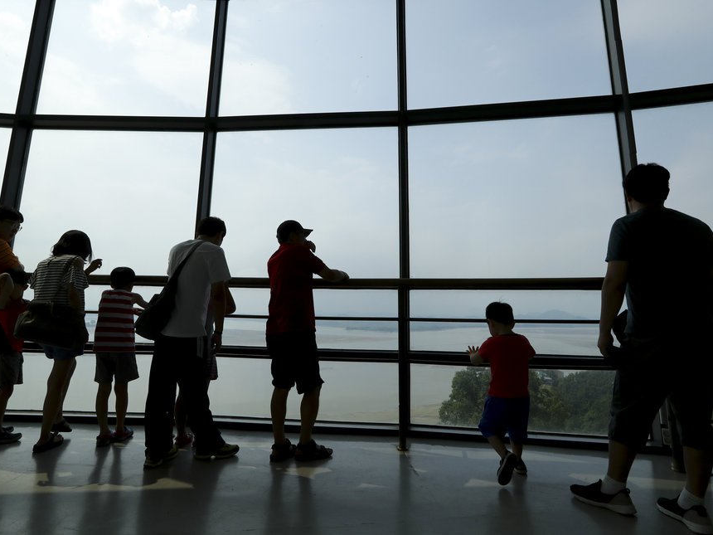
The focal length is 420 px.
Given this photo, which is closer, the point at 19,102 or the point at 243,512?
the point at 243,512

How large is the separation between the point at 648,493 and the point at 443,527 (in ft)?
3.22

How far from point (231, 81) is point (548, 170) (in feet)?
8.60

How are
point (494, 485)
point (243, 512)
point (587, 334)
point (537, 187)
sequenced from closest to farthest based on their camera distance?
point (243, 512)
point (494, 485)
point (587, 334)
point (537, 187)

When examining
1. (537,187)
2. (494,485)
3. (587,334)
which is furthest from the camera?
(537,187)

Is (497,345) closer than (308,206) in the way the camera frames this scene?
Yes

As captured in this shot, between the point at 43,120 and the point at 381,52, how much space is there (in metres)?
2.82

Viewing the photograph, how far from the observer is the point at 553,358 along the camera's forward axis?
2.56 meters

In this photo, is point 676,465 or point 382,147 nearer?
point 676,465

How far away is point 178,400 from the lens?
2.37m

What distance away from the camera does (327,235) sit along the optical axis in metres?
3.28

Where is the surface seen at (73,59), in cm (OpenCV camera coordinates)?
(-245, -180, 354)

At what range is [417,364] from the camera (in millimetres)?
2765

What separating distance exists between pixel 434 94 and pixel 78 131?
293cm

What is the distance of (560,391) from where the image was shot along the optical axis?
2.64m

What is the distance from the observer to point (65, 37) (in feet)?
11.7

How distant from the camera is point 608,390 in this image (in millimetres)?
2636

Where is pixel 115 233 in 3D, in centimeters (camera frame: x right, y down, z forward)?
(-192, -27, 327)

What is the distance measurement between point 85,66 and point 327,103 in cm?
213

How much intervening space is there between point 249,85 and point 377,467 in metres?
3.04

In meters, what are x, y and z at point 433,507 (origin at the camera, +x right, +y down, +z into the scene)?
(0.28, 0.88, 1.56)

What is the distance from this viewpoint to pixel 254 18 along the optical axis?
371cm

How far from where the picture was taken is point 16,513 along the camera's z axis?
54.3 inches
